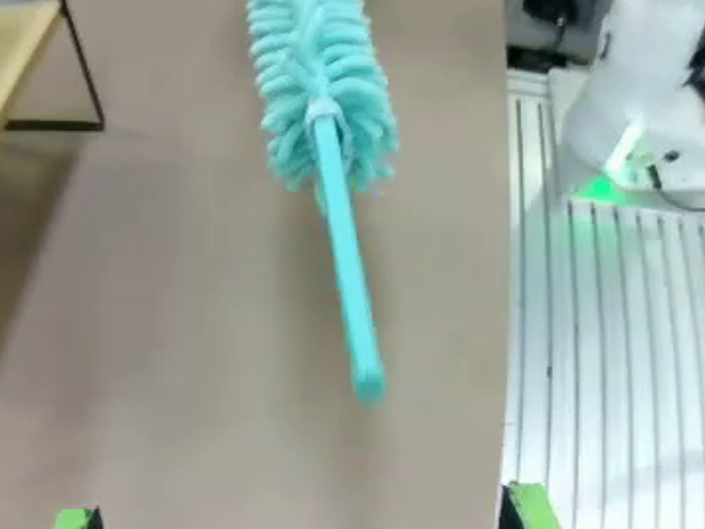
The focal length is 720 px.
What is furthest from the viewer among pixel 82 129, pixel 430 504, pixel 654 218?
pixel 654 218

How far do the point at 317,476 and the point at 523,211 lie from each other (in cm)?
47.7

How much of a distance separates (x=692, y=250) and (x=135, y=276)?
0.665m

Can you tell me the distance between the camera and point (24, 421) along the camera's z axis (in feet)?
1.709

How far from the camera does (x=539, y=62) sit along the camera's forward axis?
2229 mm

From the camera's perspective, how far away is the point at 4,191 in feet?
2.151

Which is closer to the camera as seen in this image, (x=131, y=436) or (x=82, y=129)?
(x=131, y=436)

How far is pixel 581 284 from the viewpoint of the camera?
0.807 m

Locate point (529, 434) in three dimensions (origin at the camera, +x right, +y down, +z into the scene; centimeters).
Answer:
(18.2, 16.9, 69.9)

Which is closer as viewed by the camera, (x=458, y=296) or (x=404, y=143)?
(x=458, y=296)

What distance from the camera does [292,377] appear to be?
55.9 cm

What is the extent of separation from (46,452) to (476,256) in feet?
1.310

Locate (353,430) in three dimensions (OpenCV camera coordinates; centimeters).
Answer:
(0.2, 12.6, 53.6)

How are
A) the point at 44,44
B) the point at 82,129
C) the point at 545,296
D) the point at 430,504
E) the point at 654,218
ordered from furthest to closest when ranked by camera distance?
the point at 654,218, the point at 545,296, the point at 82,129, the point at 44,44, the point at 430,504

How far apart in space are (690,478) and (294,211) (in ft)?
1.598

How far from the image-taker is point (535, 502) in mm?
130

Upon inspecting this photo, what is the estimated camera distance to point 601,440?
695 mm

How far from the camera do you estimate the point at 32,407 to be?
20.81 inches

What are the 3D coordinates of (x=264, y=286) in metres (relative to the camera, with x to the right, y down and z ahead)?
(-0.074, 0.018, 0.607)

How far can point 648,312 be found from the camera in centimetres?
78.9

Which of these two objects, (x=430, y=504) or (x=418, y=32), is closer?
(x=430, y=504)

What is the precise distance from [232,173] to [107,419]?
0.268 meters

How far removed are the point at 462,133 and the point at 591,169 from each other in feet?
0.841
